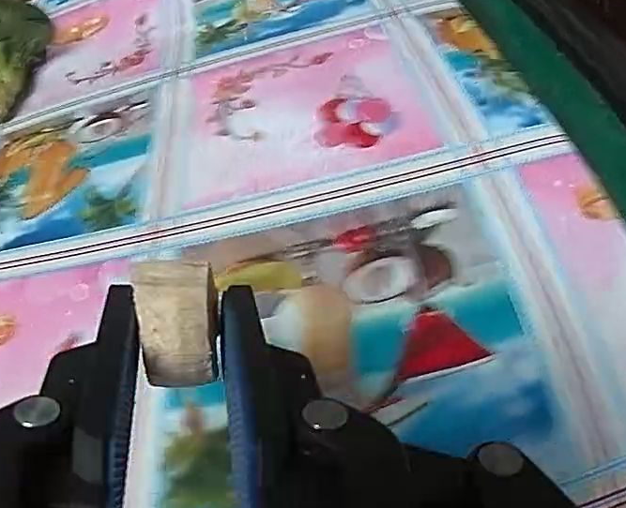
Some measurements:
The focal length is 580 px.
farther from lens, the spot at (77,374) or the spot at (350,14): the spot at (350,14)
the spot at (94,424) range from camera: 7.9 centimeters
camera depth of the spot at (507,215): 21.7 centimeters
